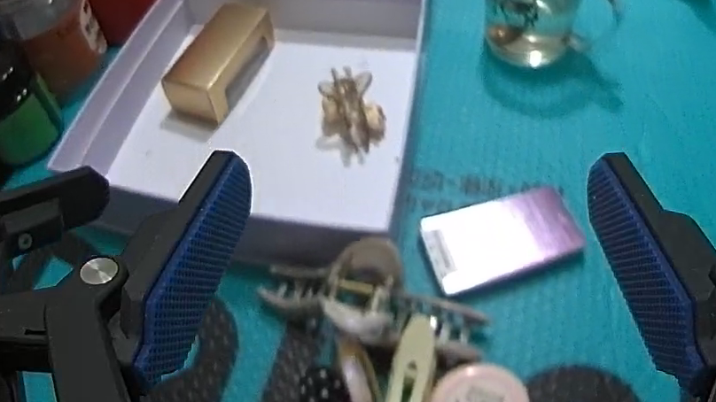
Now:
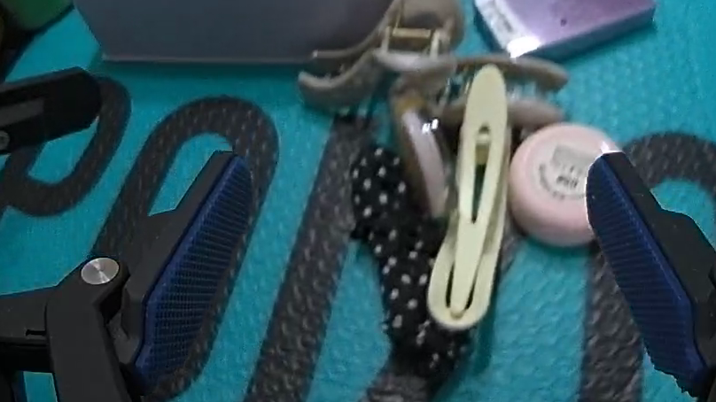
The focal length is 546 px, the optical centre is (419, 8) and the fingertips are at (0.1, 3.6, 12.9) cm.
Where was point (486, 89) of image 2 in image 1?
[417, 334]
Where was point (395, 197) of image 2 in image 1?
out of view
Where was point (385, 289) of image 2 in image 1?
out of view
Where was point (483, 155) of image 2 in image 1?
[409, 386]
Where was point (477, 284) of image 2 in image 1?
out of view
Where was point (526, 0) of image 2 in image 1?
[467, 232]
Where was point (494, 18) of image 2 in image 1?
[435, 250]
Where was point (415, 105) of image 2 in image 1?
[352, 354]
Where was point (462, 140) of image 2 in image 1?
[392, 371]
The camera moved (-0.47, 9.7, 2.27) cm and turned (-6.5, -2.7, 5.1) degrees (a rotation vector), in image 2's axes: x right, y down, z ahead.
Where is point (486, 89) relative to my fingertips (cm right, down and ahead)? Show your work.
Same point in image 1: (417, 334)
Lens distortion: too large to triangulate
Depth by eye ≈ 22.5 cm
Right of the camera = (x - centre x) * depth / focal length = (486 - 419) * 22.5 / 546 = 2.8 cm
Down from the camera = (y - centre y) * depth / focal length = (89 - 8) * 22.5 / 546 = 3.3 cm
Offset = (right, down, depth) - fingertips = (2.8, 3.3, 22.5) - (0.1, 3.6, 12.9) = (2.7, -0.3, 9.6) cm
Between the fingers? no
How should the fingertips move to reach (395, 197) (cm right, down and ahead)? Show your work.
Same point in image 1: out of view, so can't triangulate
Depth by eye ≈ 20.3 cm
Right of the camera ≈ -0.9 cm
Down from the camera ≈ 7.3 cm
Offset = (right, down, depth) - fingertips = (-0.9, 7.3, 20.3) - (0.1, 3.6, 12.9) = (-1.0, 3.7, 7.4) cm
Between the fingers? no
